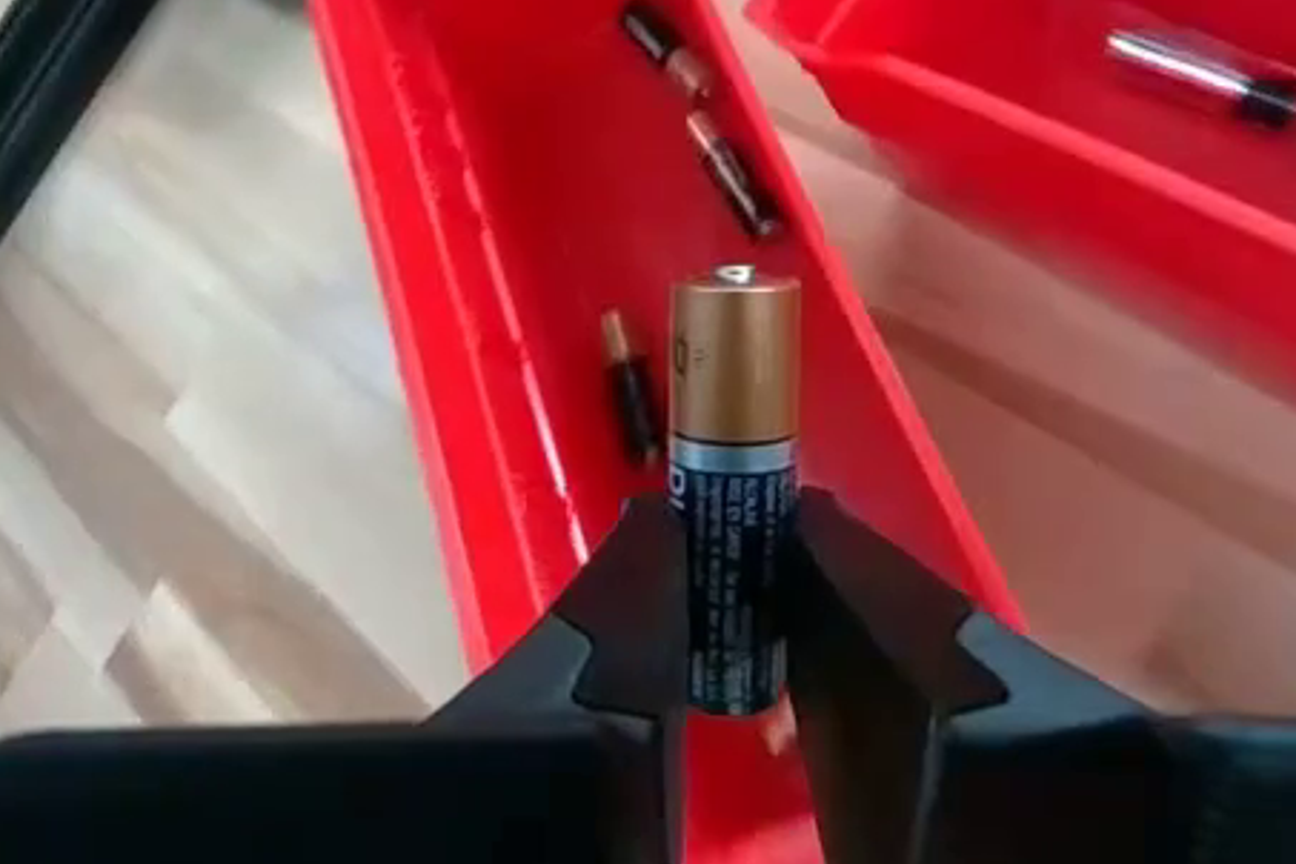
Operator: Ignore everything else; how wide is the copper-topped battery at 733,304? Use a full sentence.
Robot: The copper-topped battery at 733,304 is roughly 1.2 cm across.
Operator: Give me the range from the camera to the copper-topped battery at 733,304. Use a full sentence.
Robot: In this image, the depth of the copper-topped battery at 733,304 is roughly 9.0 cm.
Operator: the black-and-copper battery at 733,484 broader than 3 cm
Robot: no
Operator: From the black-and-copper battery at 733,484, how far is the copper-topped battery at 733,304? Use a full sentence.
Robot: The straight-line distance between the black-and-copper battery at 733,484 and the copper-topped battery at 733,304 is 1.8 cm.
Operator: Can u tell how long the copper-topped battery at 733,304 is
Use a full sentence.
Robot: The overall length of the copper-topped battery at 733,304 works out to 1.7 cm.
